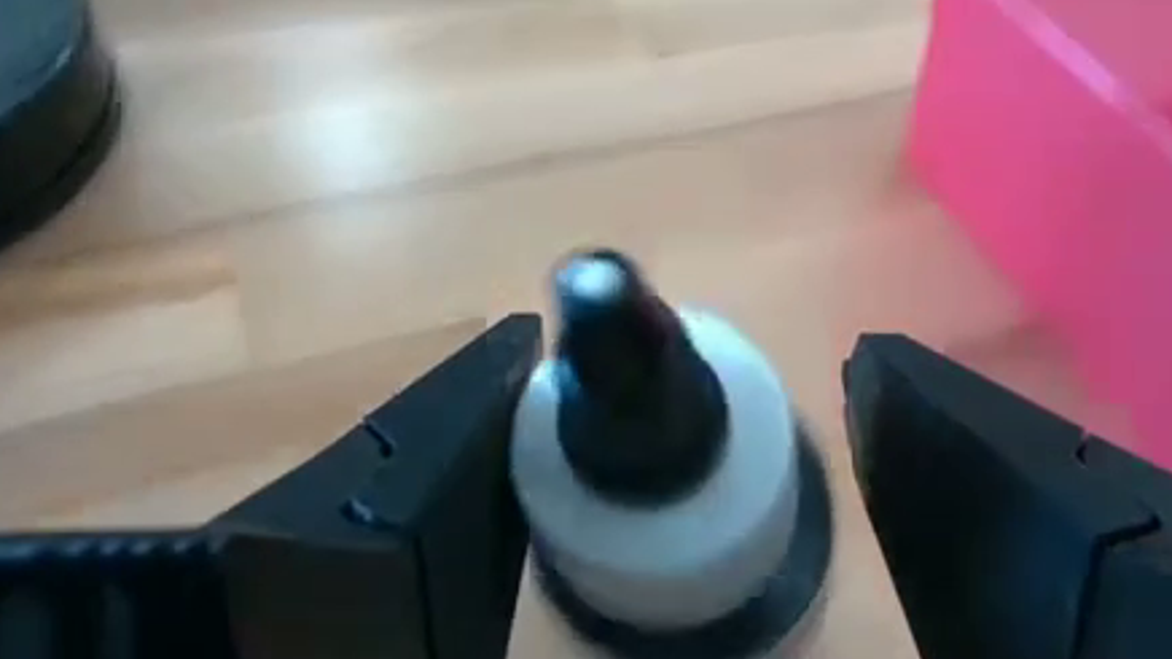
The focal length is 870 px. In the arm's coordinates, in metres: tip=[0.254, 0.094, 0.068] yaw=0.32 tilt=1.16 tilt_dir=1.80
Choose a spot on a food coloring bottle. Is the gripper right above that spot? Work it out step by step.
Food coloring bottle: at (649, 455)
Spot straight below the gripper: (590, 606)
Gap right in the image ≈ -0.012 m (measured parallel to the ground, though from here the point appears right of the landing spot)
Gap up in the image ≈ -0.026 m (measured parallel to the ground, though from here the point appears above the landing spot)
Image right, in the arm's axes = (cos(yaw), sin(yaw)) = (cos(0.32), sin(0.32)) = (0.949, 0.315)
Image up, in the arm's axes = (-sin(yaw), cos(yaw)) = (-0.315, 0.949)
Move = gap right * image right + gap up * image up = -0.012 * (0.949, 0.315) + (-0.026) * (-0.315, 0.949) = (-0.003, -0.028) m
New position = tip + move = (0.254, 0.094) + (-0.003, -0.028) = (0.251, 0.066) m
Distance to move = sqrt((-0.003)^2 + (-0.028)^2) = 0.028 m
Lined up (within 0.02 m)? 0.028 >= 0.02, so no
